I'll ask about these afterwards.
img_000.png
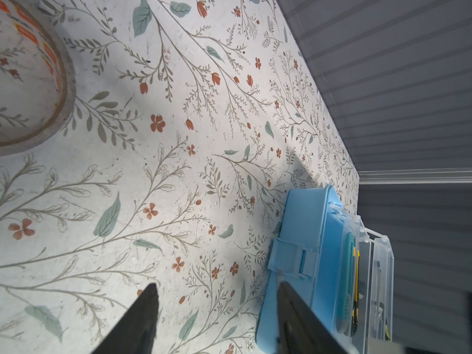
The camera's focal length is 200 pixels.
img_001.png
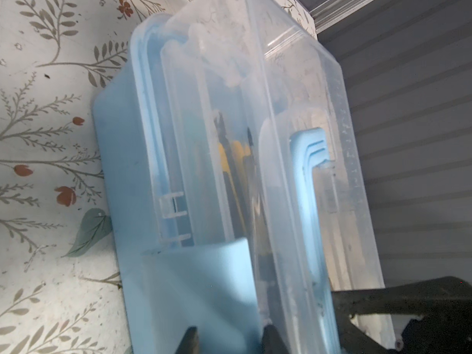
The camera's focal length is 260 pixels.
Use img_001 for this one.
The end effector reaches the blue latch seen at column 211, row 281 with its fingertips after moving 0.6 centimetres left, 1.9 centimetres up and 0.9 centimetres forward.
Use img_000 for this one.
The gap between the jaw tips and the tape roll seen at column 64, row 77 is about 14.9 centimetres.
